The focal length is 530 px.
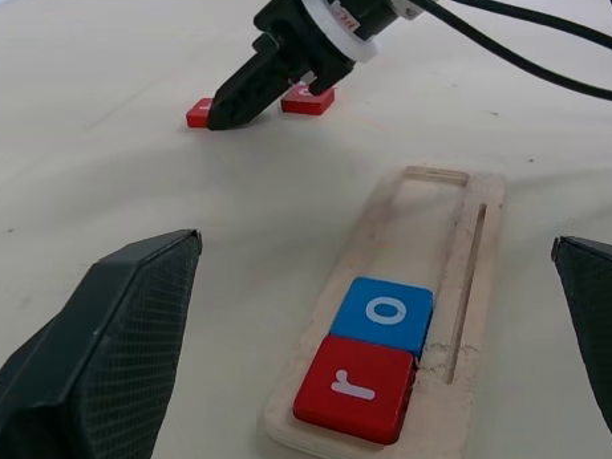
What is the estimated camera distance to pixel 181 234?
0.320 feet

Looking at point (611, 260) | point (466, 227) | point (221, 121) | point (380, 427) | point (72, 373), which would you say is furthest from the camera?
point (221, 121)

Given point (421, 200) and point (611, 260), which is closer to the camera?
point (611, 260)

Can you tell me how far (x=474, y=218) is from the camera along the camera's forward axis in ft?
0.748

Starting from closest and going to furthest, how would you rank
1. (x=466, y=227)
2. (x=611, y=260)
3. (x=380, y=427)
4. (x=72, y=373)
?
(x=72, y=373) → (x=611, y=260) → (x=380, y=427) → (x=466, y=227)

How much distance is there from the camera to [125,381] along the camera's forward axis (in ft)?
0.224

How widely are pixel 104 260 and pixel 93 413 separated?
25 millimetres

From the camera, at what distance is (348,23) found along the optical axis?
0.272 m

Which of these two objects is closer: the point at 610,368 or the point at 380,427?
the point at 610,368

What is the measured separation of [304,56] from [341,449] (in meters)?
0.229

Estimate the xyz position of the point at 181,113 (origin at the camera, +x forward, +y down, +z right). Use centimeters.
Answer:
(38.1, -8.4, -8.9)

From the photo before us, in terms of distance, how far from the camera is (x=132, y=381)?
70 millimetres

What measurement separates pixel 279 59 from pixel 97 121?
0.521ft

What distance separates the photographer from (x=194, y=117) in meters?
0.350

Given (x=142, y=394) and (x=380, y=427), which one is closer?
(x=142, y=394)

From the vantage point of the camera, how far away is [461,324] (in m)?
0.174

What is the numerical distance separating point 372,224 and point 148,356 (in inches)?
6.64

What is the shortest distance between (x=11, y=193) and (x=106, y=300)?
0.915 feet

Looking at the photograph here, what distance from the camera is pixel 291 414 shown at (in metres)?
0.149

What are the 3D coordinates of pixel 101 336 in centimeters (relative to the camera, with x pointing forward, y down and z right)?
(6.4, 1.3, -2.4)

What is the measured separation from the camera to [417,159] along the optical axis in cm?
28.8

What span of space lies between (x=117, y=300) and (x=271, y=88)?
0.270 m

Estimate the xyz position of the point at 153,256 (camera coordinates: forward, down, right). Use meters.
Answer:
(0.082, 0.004, -0.023)
